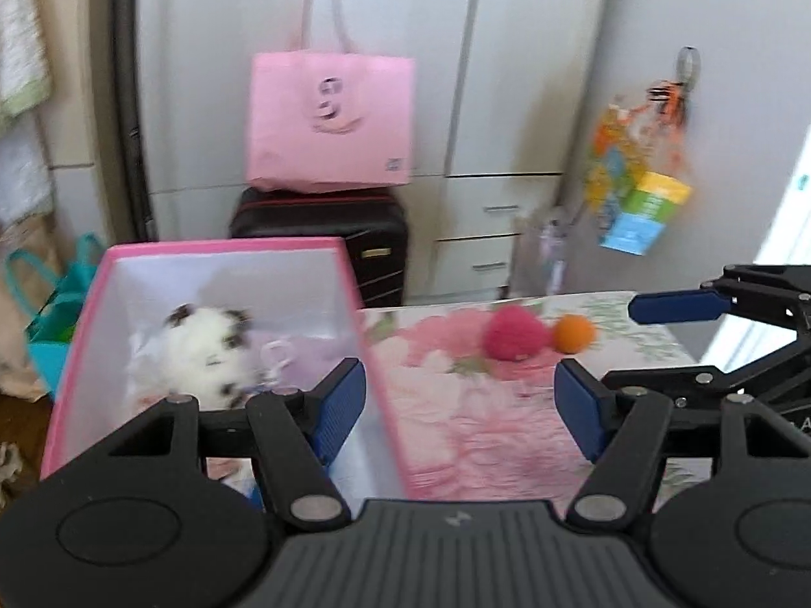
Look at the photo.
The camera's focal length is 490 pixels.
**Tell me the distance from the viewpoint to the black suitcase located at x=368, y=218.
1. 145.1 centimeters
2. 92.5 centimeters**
2

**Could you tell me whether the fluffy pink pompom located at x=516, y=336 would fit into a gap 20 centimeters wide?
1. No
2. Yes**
2

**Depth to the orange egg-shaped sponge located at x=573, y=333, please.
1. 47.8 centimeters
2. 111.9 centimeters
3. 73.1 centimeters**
1

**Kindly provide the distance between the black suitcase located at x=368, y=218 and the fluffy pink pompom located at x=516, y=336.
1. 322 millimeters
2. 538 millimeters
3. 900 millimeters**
2

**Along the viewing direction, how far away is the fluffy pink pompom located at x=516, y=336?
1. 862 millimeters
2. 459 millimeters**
2

